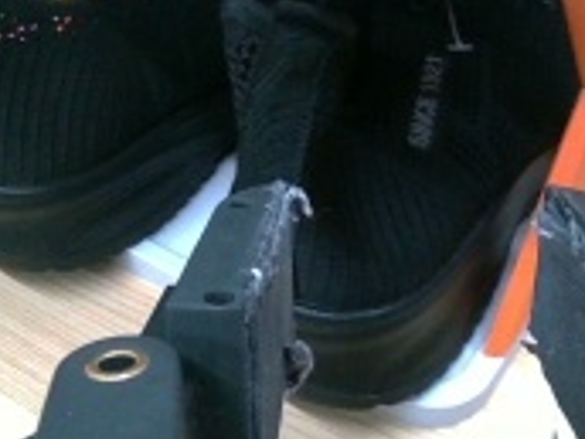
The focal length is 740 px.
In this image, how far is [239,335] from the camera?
7.6cm

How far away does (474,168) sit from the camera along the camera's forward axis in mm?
236

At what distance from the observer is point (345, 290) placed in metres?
0.20

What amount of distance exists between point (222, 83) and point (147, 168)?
0.05 m

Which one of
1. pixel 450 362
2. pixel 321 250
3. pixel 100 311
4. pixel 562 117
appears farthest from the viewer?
pixel 100 311

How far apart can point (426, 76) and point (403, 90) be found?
0.035 ft

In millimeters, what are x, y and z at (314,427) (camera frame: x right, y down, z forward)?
(8, 69, 245)

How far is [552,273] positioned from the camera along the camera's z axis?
97mm

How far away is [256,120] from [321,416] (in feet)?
0.35

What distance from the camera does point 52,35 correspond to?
254mm

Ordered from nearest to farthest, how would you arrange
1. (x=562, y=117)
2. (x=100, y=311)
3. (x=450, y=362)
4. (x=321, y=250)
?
(x=321, y=250)
(x=450, y=362)
(x=562, y=117)
(x=100, y=311)

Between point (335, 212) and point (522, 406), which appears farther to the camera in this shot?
point (522, 406)

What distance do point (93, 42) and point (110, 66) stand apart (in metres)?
0.01

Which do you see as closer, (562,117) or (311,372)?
(311,372)

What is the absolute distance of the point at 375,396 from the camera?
0.719ft

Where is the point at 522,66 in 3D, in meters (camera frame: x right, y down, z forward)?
(0.083, -0.055, 0.260)

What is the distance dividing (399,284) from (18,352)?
0.500ft

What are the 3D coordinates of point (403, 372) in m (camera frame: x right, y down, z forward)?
(0.034, 0.046, 0.220)

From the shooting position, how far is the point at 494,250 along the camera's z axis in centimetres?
24.1

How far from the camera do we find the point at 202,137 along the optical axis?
1.024 ft

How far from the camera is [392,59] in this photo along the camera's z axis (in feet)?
0.82

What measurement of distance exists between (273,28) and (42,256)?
0.476 feet
